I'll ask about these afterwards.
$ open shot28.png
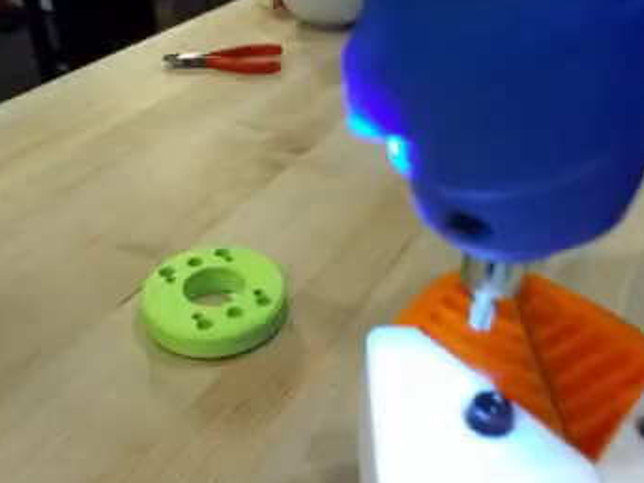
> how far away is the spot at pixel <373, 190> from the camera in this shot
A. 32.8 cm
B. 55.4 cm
B
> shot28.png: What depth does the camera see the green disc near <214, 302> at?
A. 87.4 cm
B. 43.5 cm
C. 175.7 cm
B
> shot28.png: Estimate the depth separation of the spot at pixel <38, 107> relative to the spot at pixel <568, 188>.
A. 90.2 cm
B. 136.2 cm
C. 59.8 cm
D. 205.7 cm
C
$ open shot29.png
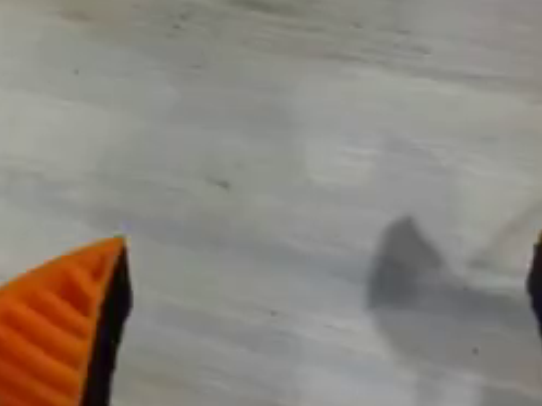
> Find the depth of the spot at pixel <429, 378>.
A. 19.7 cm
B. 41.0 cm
B
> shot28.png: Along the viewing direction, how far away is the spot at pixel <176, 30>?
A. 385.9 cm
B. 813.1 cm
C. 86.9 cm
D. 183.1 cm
C
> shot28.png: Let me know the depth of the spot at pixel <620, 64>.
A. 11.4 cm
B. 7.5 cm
B
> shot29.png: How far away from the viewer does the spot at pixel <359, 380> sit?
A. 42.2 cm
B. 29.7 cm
A
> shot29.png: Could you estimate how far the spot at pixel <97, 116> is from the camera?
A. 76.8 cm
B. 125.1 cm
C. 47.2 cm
C
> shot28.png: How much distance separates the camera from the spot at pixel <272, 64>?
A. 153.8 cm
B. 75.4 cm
B
